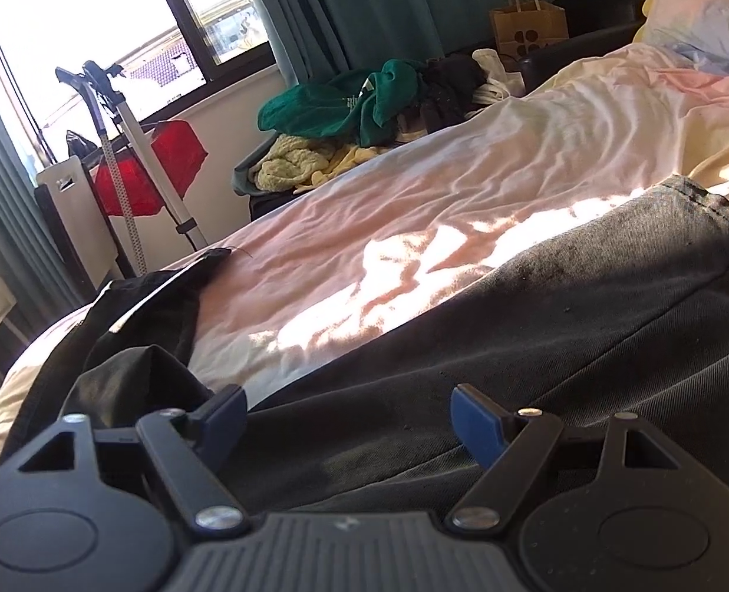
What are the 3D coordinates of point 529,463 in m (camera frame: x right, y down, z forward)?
(0.030, 0.031, 0.073)

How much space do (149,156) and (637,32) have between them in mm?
1458

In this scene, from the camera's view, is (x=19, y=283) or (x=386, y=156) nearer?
(x=386, y=156)

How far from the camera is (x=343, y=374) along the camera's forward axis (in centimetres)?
32.2

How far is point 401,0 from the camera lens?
1451 mm

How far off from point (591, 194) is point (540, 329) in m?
0.224

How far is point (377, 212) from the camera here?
53.6cm

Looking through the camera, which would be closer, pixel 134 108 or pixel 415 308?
pixel 415 308

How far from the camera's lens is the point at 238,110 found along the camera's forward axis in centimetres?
159.8

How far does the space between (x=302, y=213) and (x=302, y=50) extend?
1.171 metres

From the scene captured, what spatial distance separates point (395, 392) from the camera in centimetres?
26.8

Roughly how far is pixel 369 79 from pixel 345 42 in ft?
1.140

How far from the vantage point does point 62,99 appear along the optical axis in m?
1.511

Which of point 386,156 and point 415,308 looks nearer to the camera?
point 415,308

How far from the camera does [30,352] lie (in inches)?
22.55

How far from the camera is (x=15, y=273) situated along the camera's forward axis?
1487 millimetres

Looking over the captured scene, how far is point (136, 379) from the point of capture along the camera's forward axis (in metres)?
0.329

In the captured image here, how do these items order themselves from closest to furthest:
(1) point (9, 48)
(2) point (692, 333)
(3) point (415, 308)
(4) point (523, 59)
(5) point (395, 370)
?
1. (2) point (692, 333)
2. (5) point (395, 370)
3. (3) point (415, 308)
4. (4) point (523, 59)
5. (1) point (9, 48)

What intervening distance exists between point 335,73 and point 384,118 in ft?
1.435

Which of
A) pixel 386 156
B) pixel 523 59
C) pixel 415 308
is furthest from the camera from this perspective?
pixel 523 59

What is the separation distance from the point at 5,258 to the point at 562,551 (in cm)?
213.7

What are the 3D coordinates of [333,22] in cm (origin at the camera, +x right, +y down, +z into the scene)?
(-11.2, -103.9, 144.6)

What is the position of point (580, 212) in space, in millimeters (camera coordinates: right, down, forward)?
(215, -82, 398)
